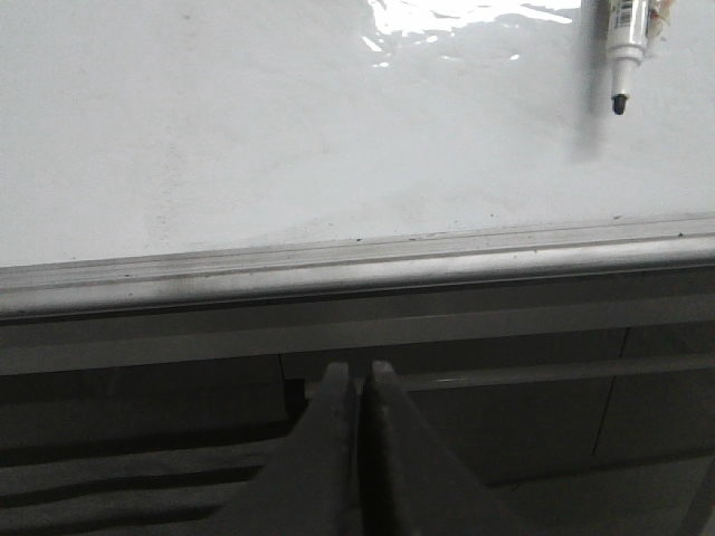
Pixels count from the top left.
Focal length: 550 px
Input: Is pixel (598, 299) less than 10cm out from the lens?
Output: nope
Input: Is pixel (77, 299) less than 10cm out from the lens?
Output: nope
Input: Is pixel (540, 151) less than 54cm out from the lens?
Output: yep
Input: Is pixel (139, 260) less than 10cm out from the lens?
Output: nope
Input: Is pixel (257, 92) less than 50cm out from the lens?
Output: yep
